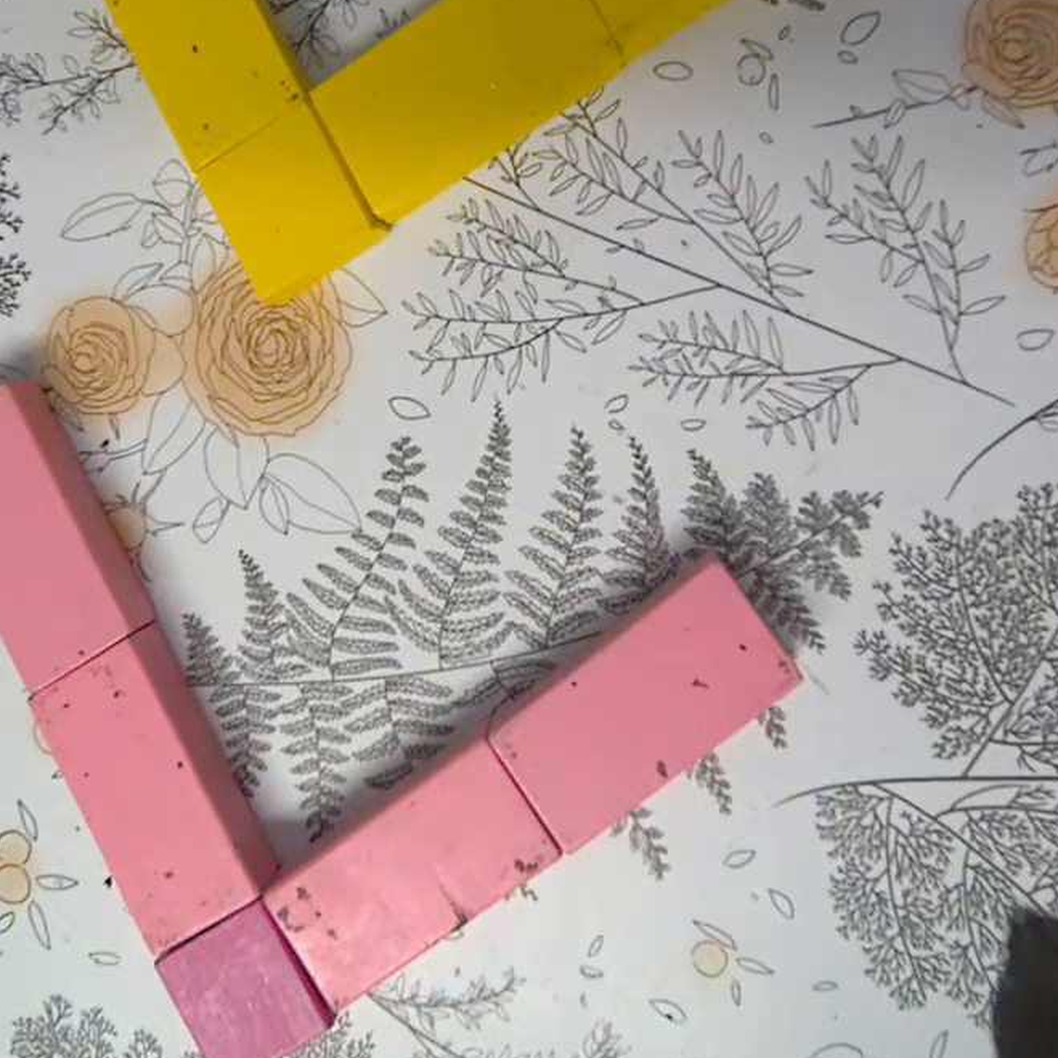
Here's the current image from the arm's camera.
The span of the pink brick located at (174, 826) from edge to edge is 3.3 centimetres.
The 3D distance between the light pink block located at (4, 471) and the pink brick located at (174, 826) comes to 8.4 centimetres.
